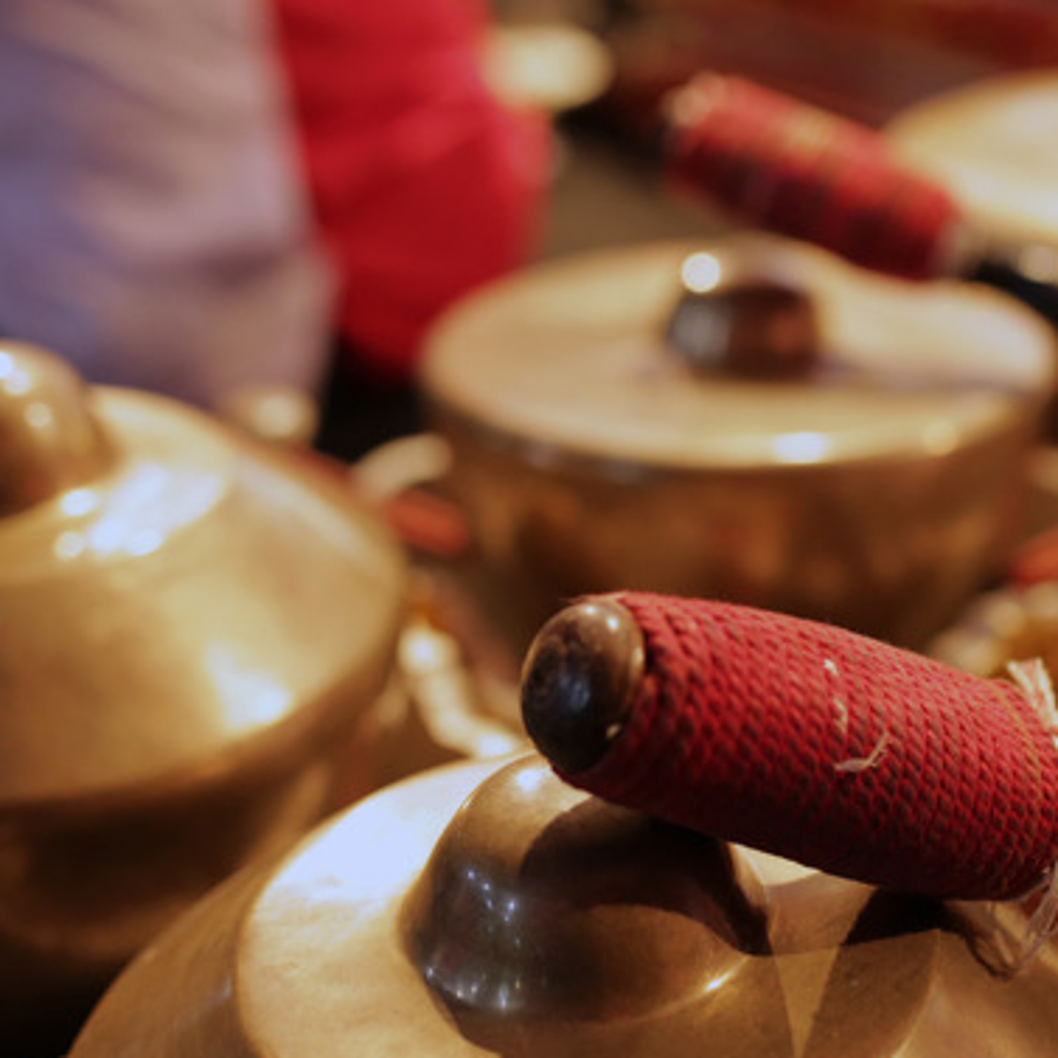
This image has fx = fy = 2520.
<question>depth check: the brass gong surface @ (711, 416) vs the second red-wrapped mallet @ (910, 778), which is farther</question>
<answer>brass gong surface</answer>
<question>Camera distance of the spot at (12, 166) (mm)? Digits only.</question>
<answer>1028</answer>
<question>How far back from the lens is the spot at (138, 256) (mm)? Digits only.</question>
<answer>1028</answer>
